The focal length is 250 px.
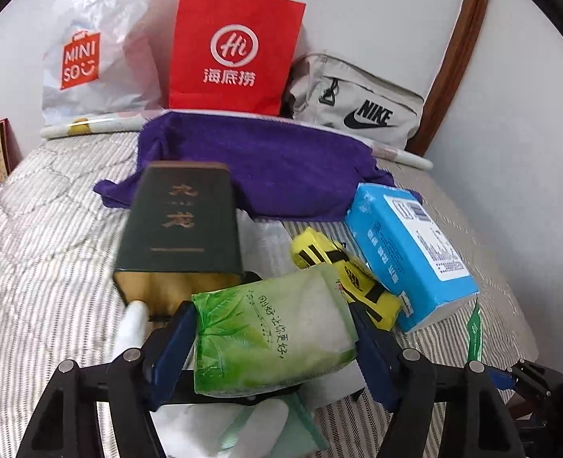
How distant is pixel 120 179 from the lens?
10.13 inches

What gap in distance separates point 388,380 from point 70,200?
330 mm

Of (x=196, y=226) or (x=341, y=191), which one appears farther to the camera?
(x=341, y=191)

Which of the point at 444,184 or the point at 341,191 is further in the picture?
the point at 444,184

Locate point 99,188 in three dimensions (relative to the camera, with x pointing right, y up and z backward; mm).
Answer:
(-186, 45, -202)

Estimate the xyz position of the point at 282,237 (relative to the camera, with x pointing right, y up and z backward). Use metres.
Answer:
(0.001, -0.008, -0.247)

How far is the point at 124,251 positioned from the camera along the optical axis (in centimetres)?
12.0

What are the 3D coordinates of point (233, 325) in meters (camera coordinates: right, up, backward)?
(-0.021, -0.042, -0.100)

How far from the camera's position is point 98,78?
263 millimetres

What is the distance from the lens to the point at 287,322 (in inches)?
3.93

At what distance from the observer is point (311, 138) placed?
0.417 meters

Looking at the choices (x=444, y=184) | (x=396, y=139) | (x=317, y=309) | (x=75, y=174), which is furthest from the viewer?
(x=444, y=184)

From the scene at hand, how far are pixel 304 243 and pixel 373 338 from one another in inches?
4.45

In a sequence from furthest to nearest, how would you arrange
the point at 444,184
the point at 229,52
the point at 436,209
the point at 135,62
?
the point at 444,184 → the point at 436,209 → the point at 229,52 → the point at 135,62

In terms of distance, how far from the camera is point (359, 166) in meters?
0.392

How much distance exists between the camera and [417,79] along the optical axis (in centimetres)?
55.4

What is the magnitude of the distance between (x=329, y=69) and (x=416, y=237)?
397mm

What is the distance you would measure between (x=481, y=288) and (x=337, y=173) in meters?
0.300

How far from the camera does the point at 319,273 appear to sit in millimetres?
117

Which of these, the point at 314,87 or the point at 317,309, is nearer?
the point at 317,309

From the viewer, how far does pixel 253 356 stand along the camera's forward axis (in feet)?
0.297

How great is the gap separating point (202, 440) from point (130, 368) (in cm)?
7.1

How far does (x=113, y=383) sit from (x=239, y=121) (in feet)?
1.302
